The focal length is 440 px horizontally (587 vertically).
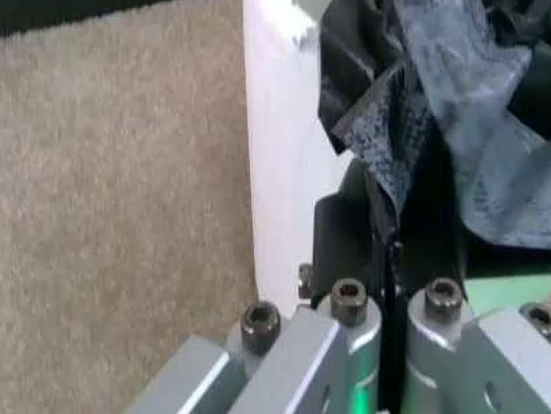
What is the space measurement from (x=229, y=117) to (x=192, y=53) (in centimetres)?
9.2

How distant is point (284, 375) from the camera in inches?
2.91

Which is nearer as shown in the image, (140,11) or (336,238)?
(336,238)

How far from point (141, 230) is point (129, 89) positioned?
0.15 metres

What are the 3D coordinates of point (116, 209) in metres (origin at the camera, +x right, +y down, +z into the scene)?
(-0.148, 0.001, 0.436)

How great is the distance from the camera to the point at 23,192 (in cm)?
43.8

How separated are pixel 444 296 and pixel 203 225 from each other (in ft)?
1.18

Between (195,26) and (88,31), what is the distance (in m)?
0.12

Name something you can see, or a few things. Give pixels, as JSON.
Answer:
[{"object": "film", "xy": [534, 85]}]

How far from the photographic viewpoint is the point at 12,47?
0.52 m

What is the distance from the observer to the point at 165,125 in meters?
0.49

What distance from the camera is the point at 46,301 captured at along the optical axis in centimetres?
39.0

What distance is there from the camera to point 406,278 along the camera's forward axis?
97 mm

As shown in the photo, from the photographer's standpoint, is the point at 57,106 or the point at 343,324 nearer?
the point at 343,324

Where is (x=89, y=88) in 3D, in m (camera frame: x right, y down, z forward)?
(-0.202, -0.099, 0.505)

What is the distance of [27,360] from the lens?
0.37m

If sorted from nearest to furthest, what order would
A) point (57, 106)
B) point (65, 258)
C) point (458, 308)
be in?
point (458, 308) < point (65, 258) < point (57, 106)

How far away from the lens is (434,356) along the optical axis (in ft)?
0.28
